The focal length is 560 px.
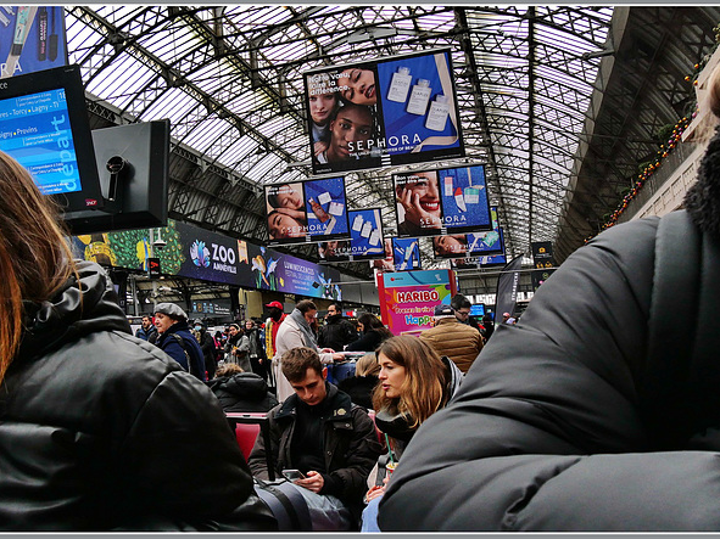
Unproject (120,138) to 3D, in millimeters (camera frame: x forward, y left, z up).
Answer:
(2907, 1257, 689)

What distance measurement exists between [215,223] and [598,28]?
2065cm

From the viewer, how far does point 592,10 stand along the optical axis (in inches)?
687

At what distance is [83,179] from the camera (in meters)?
2.64

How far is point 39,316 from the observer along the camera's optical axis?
1089 mm

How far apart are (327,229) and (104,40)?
9246mm

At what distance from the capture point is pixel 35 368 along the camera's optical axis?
1.08m

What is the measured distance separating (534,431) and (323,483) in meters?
2.72

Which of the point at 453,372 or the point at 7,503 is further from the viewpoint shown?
the point at 453,372

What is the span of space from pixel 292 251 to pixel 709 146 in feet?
131

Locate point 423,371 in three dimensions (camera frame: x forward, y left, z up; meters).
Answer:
(3.18, -0.36, -0.59)

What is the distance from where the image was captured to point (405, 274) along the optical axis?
11154 mm

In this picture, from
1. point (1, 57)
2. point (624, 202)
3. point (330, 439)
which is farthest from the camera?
point (624, 202)

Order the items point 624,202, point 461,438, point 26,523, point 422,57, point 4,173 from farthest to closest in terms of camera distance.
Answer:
point 624,202 → point 422,57 → point 4,173 → point 26,523 → point 461,438

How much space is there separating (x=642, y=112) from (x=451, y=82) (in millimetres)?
14396

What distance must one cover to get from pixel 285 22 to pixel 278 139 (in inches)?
519

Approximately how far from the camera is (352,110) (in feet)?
28.8

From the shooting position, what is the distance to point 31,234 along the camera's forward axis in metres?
1.19

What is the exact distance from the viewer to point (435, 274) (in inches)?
433

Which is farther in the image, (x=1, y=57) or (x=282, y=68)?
(x=282, y=68)

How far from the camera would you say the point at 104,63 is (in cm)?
1688

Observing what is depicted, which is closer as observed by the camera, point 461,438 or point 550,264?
point 461,438

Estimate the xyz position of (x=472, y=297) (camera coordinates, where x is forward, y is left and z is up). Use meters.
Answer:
(65.45, -13.17, -3.30)
